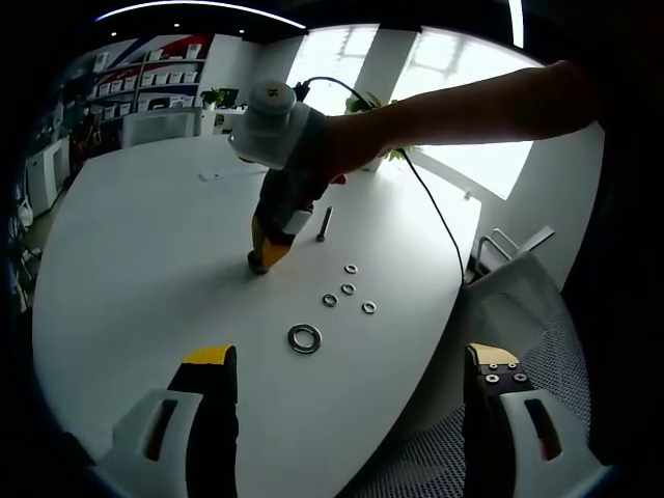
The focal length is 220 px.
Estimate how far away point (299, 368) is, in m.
0.187
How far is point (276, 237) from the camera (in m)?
0.228
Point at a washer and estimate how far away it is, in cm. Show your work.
Pixel: (301, 327)
Endpoints: (287, 338), (321, 338)
Apparent size = 321 - 287 = 34 px
Real size ≈ 3.5 cm
Depth = focal length * real size / apparent size = 220 * 3.5 / 34 = 22.6 cm
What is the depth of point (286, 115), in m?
0.144
